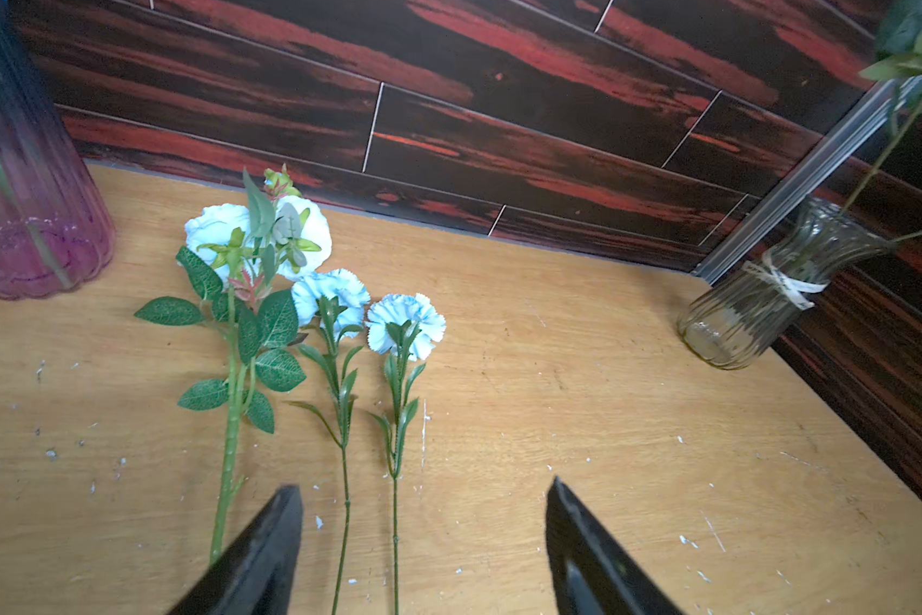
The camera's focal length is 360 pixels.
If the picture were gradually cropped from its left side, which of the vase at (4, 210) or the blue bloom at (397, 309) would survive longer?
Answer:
the blue bloom
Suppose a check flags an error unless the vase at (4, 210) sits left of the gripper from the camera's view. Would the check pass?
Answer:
yes
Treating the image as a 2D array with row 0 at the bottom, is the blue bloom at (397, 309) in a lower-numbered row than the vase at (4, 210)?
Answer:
yes
